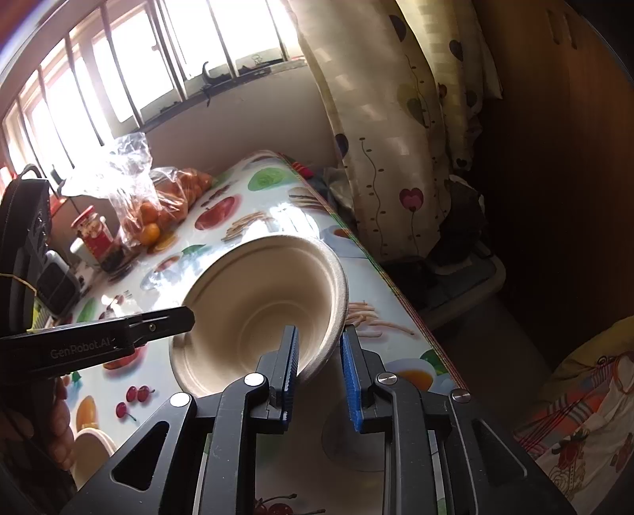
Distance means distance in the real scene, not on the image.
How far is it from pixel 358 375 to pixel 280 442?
0.092 metres

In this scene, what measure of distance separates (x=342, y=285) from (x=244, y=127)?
567 mm

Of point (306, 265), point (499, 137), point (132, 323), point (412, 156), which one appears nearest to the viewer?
point (132, 323)

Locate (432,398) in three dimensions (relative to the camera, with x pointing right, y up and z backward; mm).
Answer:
(39, -44, -68)

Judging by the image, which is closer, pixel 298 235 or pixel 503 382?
pixel 298 235

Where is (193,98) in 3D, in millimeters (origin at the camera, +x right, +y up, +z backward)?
(-306, 425, -439)

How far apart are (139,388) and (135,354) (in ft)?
0.156

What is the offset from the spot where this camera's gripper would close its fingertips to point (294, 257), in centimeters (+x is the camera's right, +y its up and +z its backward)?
(-1.7, 4.5, -4.3)

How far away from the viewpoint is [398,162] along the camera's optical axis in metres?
0.349

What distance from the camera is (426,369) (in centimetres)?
13.5

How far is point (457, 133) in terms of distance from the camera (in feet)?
1.740

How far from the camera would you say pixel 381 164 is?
0.364 m

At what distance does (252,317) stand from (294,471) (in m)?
0.121

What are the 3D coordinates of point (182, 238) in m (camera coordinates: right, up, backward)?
(-0.220, 0.050, -0.354)

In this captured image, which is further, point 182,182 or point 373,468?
point 182,182

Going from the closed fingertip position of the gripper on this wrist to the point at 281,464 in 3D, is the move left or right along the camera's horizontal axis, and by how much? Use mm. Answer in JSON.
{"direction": "left", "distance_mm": 23}

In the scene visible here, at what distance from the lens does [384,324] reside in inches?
6.44

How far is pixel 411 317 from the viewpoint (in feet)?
0.556

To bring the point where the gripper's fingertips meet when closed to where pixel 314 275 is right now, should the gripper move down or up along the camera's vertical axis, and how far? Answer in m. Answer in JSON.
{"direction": "up", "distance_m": 0.032}

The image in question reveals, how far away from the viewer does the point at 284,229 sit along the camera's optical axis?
27.1 centimetres

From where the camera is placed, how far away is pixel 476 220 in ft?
1.536

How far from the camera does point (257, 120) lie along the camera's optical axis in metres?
0.516

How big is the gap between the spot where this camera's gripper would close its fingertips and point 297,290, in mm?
54

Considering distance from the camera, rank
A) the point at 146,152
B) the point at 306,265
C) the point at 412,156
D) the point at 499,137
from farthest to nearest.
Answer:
the point at 499,137 > the point at 146,152 > the point at 412,156 > the point at 306,265

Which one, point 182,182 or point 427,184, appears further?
point 182,182

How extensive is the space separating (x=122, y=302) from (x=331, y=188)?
1.706ft

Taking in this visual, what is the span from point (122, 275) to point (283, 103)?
531 mm
